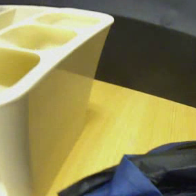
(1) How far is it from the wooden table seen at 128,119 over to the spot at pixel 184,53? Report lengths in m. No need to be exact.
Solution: approx 0.20 m
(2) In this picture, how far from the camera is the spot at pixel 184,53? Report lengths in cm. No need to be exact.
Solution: 42 cm, roughly.
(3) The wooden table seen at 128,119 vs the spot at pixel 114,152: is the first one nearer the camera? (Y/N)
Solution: N
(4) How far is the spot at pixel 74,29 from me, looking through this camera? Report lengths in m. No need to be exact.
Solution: Approximately 0.25 m.
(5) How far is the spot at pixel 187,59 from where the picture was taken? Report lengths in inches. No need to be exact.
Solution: Maybe 17 in.
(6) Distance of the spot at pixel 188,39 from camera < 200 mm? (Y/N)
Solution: N
